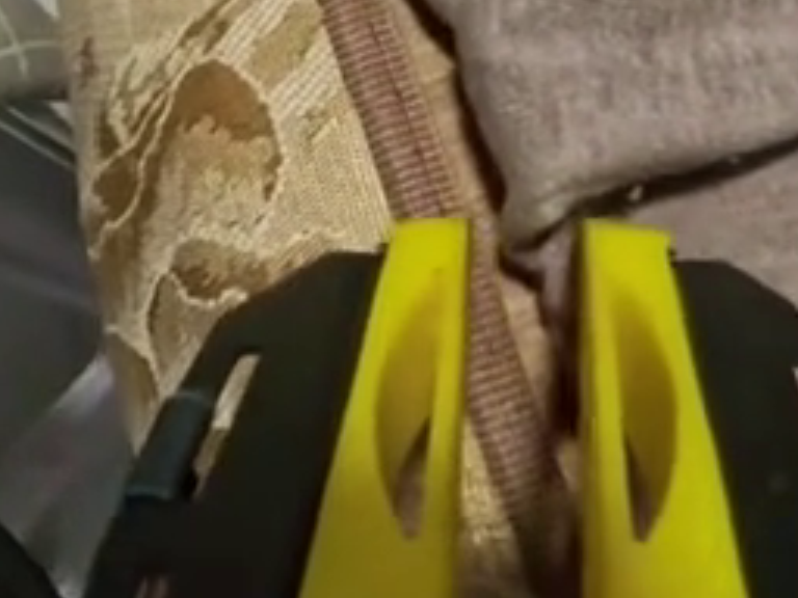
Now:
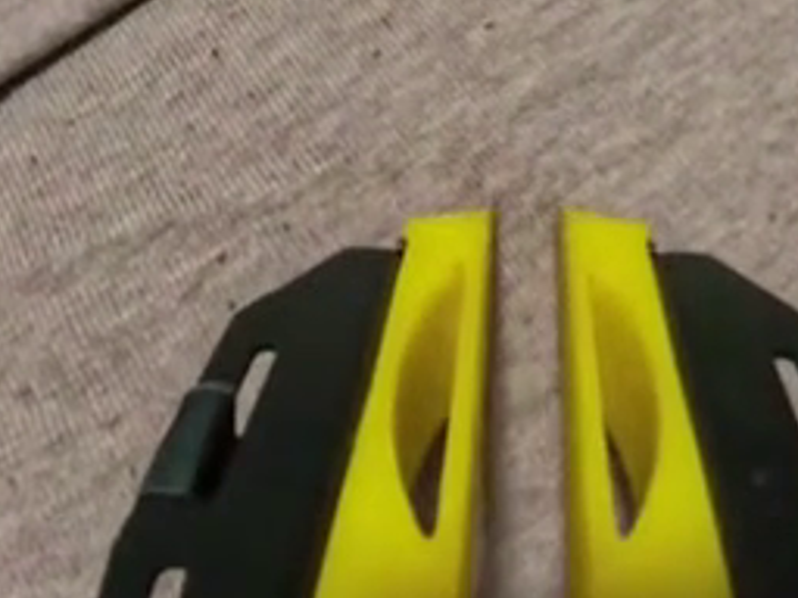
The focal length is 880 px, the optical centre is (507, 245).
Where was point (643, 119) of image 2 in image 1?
out of view
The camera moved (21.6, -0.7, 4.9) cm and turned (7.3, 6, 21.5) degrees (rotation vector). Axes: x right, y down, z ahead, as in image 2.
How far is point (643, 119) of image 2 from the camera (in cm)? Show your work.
Match in image 1: out of view, so can't triangulate
Depth: about 21.1 cm
